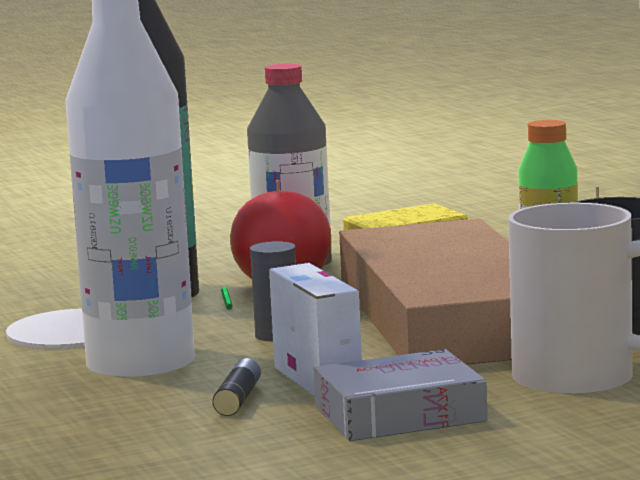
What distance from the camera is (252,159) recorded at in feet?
5.127

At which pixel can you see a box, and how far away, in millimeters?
(312, 321), 1230 millimeters

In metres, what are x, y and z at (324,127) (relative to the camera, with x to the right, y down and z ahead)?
(0.004, -0.092, 1.565)

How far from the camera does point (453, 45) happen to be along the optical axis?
111.01 inches

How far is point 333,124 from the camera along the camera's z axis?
222.3cm

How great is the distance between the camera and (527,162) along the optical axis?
150.5 centimetres

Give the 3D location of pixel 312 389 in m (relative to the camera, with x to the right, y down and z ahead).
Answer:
(-0.005, 0.097, 1.247)

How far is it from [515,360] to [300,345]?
0.141 metres

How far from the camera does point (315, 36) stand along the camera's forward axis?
2992 mm

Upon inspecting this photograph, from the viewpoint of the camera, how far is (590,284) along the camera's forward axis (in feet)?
3.974

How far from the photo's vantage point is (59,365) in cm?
134.0

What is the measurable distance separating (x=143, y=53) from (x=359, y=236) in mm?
283

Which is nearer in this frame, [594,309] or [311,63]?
[594,309]

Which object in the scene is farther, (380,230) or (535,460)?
(380,230)

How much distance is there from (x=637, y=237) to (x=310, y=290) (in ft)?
0.773

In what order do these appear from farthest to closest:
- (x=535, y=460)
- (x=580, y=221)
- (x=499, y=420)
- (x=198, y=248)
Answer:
(x=198, y=248) > (x=580, y=221) > (x=499, y=420) > (x=535, y=460)

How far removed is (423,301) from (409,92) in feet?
3.775

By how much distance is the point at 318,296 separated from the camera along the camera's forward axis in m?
1.219
